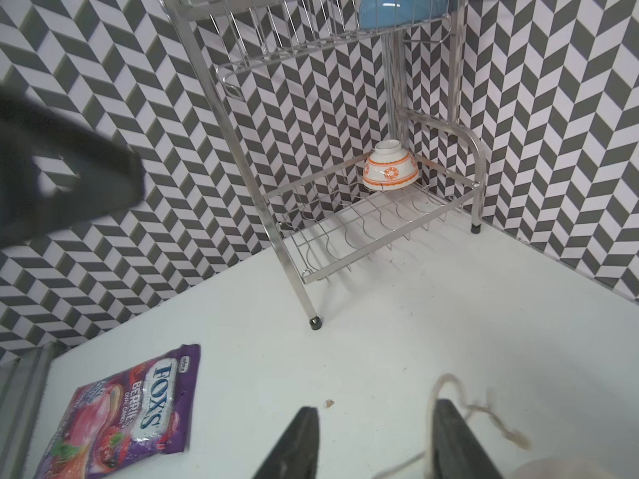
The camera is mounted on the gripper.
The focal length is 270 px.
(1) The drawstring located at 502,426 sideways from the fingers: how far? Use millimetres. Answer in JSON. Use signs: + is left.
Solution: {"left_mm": -148}
